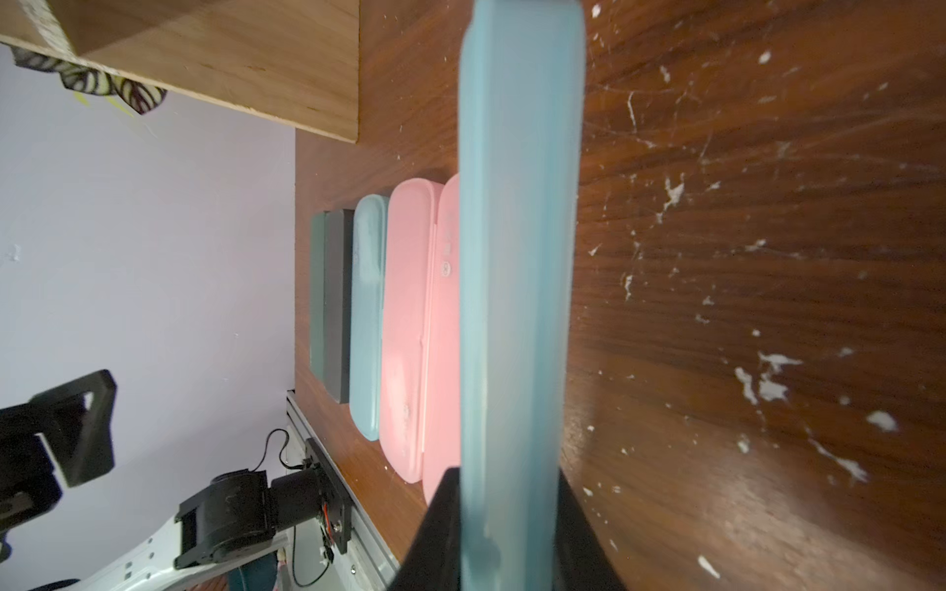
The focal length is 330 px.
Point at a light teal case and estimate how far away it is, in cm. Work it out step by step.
Position in the image: (369, 241)
Endpoints: (361, 433), (371, 194)
Apparent size = sqrt((371 - 361)^2 + (433 - 194)^2) = 239 px
Real size: about 21.9 cm
Distance = focal length * real size / apparent size = 330 * 21.9 / 239 = 30.2 cm
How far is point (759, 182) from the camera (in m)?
0.108
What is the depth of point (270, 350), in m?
0.698
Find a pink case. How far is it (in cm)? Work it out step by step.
Position in the image: (412, 208)
Endpoints: (395, 471), (417, 178)
Apparent size = sqrt((417 - 395)^2 + (471 - 178)^2) = 294 px
Real size: about 21.9 cm
Distance = focal length * real size / apparent size = 330 * 21.9 / 294 = 24.6 cm
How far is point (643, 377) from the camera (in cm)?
13.6
